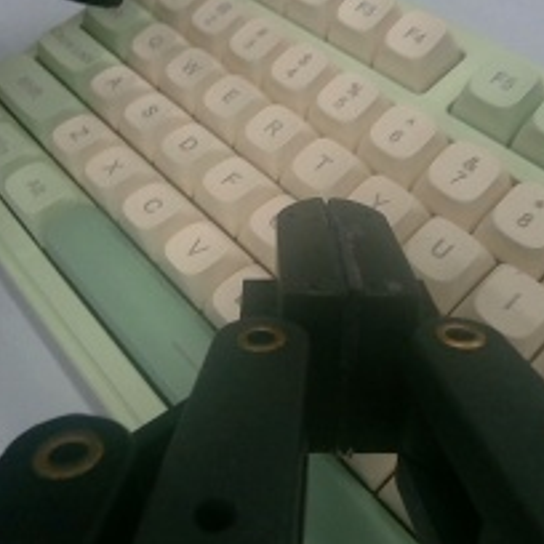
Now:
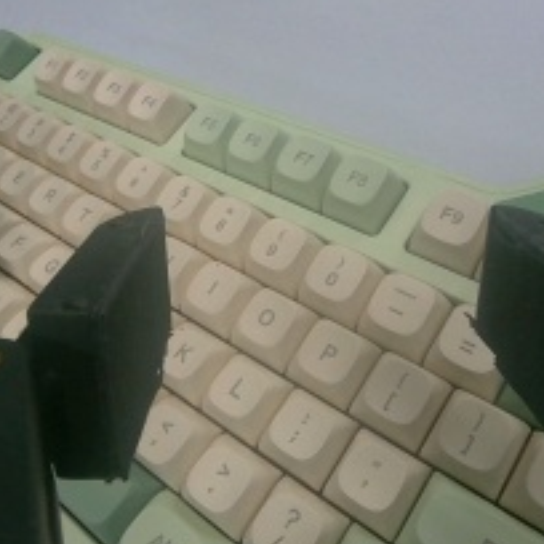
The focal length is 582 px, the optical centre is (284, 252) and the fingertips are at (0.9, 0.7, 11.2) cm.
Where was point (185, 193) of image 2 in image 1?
[472, 166]
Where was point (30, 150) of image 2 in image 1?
[245, 65]
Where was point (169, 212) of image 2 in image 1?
[447, 187]
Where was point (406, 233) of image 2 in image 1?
out of view
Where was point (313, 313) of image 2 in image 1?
out of view
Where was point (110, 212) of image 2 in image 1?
[359, 169]
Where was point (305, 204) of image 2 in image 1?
out of view
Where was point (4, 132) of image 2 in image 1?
[211, 35]
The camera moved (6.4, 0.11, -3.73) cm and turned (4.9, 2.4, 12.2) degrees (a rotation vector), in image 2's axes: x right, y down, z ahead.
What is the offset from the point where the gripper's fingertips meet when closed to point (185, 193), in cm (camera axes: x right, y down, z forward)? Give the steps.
In image 1: (472, 166)
Lens distortion: small
With the camera's turn undone = (472, 166) rotated by (-4.9, -2.4, -12.2) degrees = (427, 182)
Disparity in x = 427 − 185 = 242 px
Pixels from centre = 427 − 284 = 143 px
Depth = (focal length × move right − pixels from centre × move ahead) ÷ disparity = (582 × 6.4 − 143 × (-3.73)) ÷ 242 = (3724.8 − (-533.39)) ÷ 242 = 4258.19 ÷ 242 = 17.6 cm
Right of the camera = (x − centre x) × depth ÷ focal length = (185 − 284) × 17.6 ÷ 582 = -3.0 cm
Down from the camera = (y − centre y) × depth ÷ focal length = (193 − 252) × 17.6 ÷ 582 = -1.8 cm
Offset = (right, down, depth) − fingertips = (-3.0, -1.8, 17.6) − (0.9, 0.7, 11.2) = (-3.9, -2.5, 6.4) cm
Between the fingers? no
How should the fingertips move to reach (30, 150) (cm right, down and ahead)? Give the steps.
In image 1: (245, 65)
Lens distortion: small
With the camera's turn undone = (245, 65) rotated by (-4.9, -2.4, -12.2) degrees = (189, 132)
Disparity in x = 189 − 30 = 159 px
Pixels from centre = 189 − 284 = -95 px
Depth = (focal length × move right − pixels from centre × move ahead) ÷ disparity = (582 × 6.4 − (-95) × (-3.73)) ÷ 159 = (3724.8 − 354.35) ÷ 159 = 3370.45 ÷ 159 = 21.2 cm
Right of the camera = (x − centre x) × depth ÷ focal length = (30 − 284) × 21.2 ÷ 582 = -9.3 cm
Down from the camera = (y − centre y) × depth ÷ focal length = (150 − 252) × 21.2 ÷ 582 = -3.7 cm
Offset = (right, down, depth) − fingertips = (-9.3, -3.7, 21.2) − (0.9, 0.7, 11.2) = (-10.2, -4.4, 10.0) cm
Between the fingers? no
